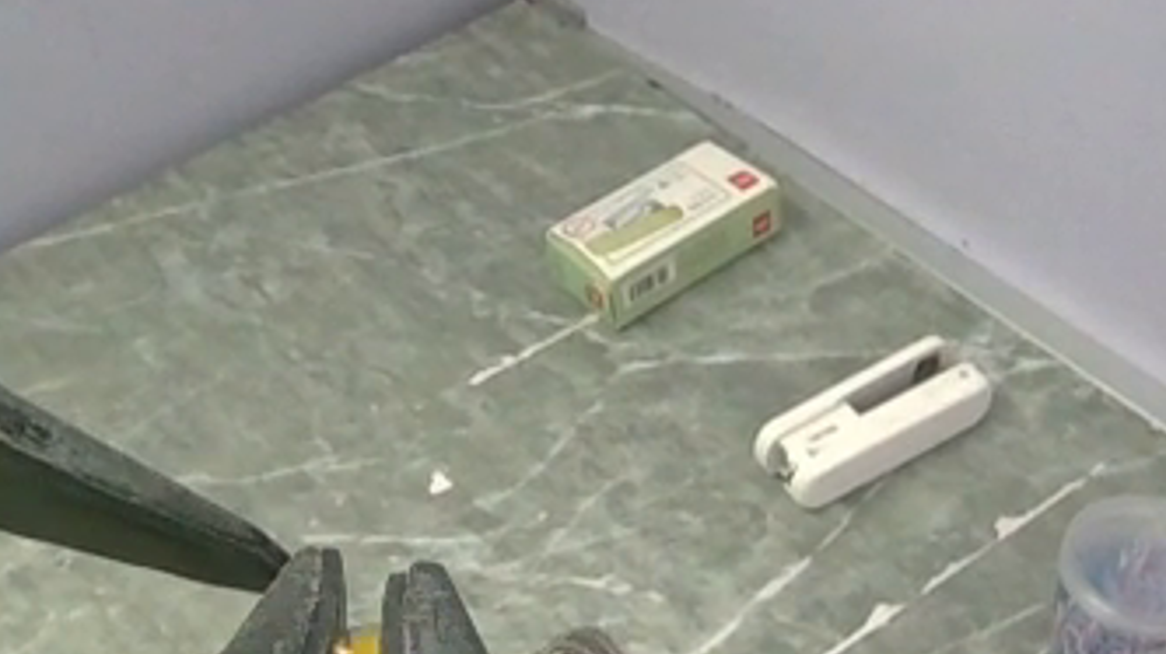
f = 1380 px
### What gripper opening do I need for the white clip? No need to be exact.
43 millimeters.

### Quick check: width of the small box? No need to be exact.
61 millimeters.

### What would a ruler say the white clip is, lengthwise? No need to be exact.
104 millimeters.

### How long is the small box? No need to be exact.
119 millimeters.

